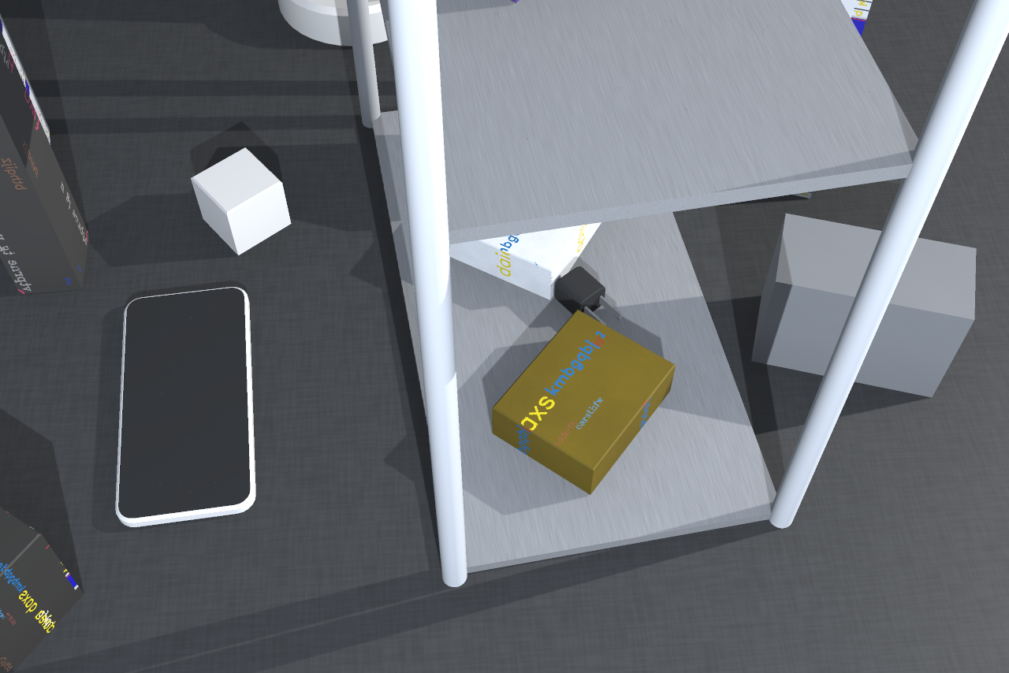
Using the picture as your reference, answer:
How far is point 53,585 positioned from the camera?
590 millimetres

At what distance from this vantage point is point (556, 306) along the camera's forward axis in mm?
723

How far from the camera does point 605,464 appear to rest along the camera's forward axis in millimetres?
639

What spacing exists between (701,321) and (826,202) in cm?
14.0

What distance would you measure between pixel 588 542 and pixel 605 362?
0.335 ft

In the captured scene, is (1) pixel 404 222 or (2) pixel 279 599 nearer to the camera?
(2) pixel 279 599

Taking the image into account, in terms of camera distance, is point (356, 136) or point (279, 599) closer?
point (279, 599)

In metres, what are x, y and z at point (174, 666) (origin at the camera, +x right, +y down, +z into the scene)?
(-0.167, 0.167, 0.597)

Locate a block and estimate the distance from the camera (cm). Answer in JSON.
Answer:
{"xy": [828, 291], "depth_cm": 64.2}

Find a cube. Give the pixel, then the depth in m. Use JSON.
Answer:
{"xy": [241, 200], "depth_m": 0.727}

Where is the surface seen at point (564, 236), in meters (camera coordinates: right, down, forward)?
(0.037, -0.061, 0.717)

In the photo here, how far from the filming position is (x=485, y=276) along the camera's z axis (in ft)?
2.415

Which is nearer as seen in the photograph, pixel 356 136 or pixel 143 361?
pixel 143 361

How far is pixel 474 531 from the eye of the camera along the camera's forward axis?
0.634 meters

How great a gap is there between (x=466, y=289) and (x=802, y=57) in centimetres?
31.9

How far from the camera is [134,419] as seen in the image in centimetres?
67.3

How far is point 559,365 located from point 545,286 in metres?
0.071

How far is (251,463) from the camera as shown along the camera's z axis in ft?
2.155

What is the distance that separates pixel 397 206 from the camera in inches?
30.30
